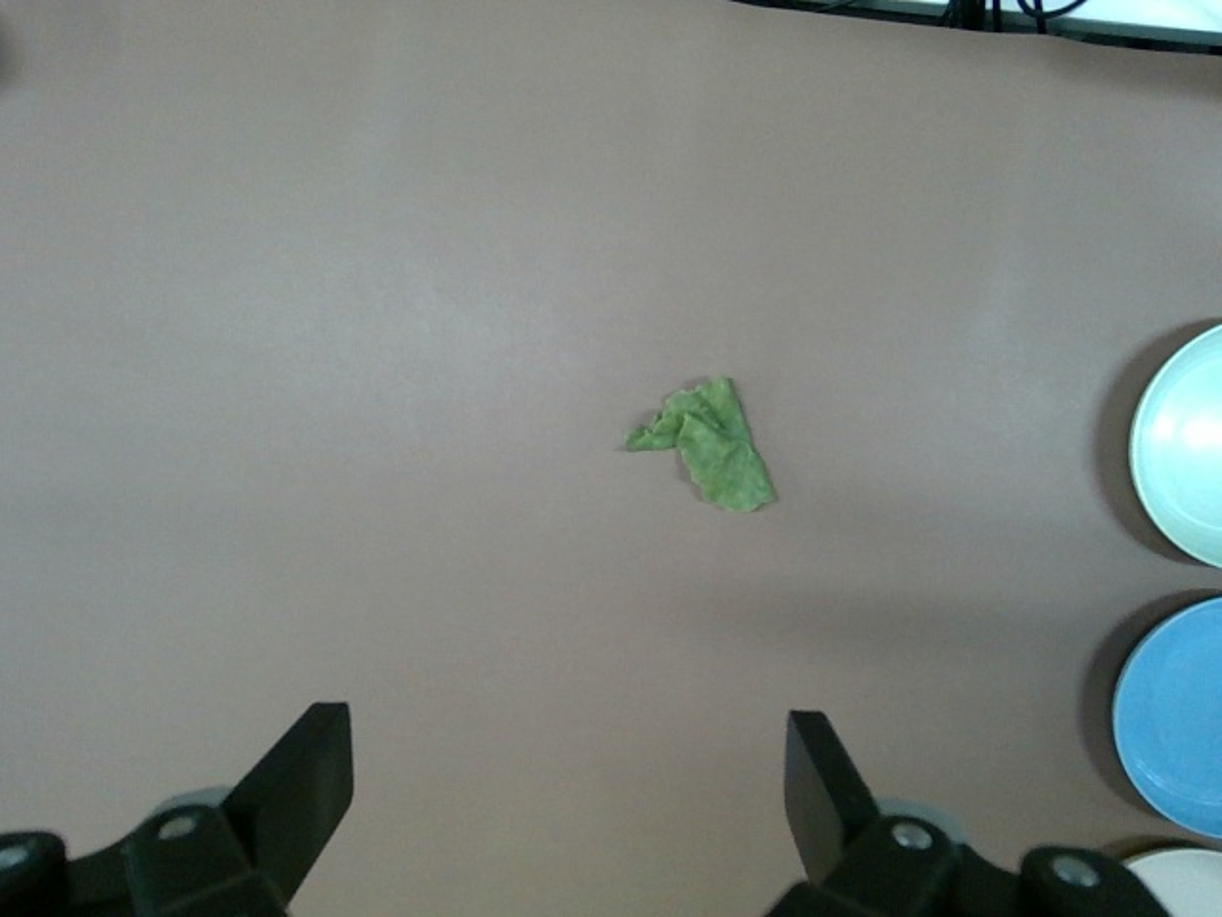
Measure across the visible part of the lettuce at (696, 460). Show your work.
True size ~ 9.6 cm
Opposite edges: (671, 395), (714, 505)
Size in pixels = sqrt((714 - 671)**2 + (505 - 395)**2) = 118 px
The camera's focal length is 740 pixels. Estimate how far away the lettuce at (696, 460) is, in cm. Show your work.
Distance = focal length * true size / size in pixels = 740 * 9.6 / 118 = 60.2 cm
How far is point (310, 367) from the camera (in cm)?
61.6
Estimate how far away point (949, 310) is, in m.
0.59
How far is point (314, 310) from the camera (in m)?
0.61
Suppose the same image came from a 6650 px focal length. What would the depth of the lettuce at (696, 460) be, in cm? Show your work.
Distance = focal length * true size / size in pixels = 6650 * 9.6 / 118 = 541.0 cm
